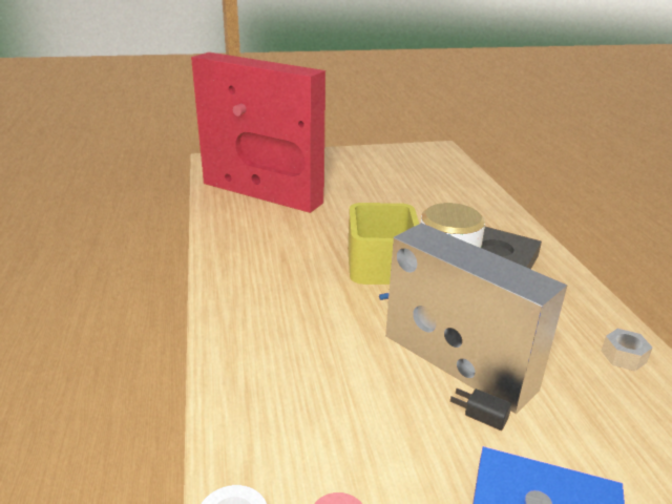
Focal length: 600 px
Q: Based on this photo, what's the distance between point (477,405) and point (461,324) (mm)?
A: 74mm
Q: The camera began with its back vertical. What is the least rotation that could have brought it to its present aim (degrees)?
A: 31°
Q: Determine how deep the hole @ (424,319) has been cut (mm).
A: 7mm
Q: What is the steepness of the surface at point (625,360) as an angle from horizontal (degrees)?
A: 90°
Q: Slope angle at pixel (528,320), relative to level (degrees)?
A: 90°
